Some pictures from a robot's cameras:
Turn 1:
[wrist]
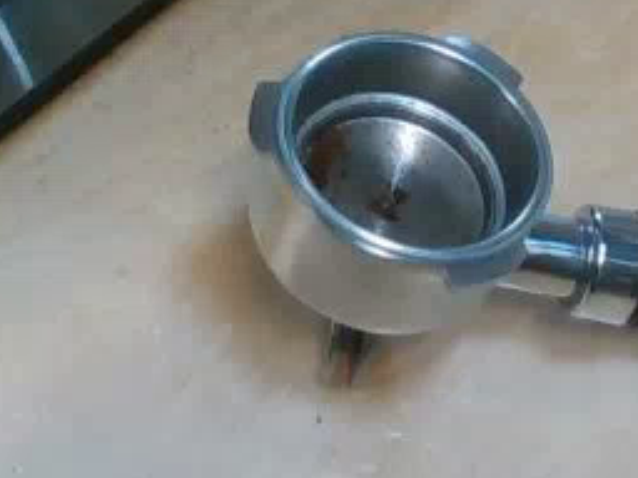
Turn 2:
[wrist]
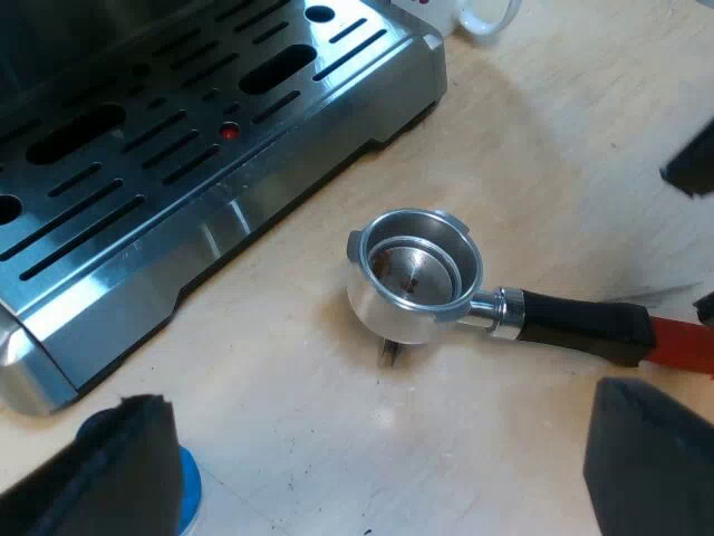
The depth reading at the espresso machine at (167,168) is 0.341 m.
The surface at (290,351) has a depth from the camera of 0.351 m.
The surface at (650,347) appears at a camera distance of 0.341 m.
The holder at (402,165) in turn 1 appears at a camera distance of 0.333 m.
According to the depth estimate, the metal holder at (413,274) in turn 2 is 0.332 m from the camera.
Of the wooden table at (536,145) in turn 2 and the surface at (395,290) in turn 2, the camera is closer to the surface at (395,290) in turn 2.
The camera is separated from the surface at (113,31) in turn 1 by 0.403 m.
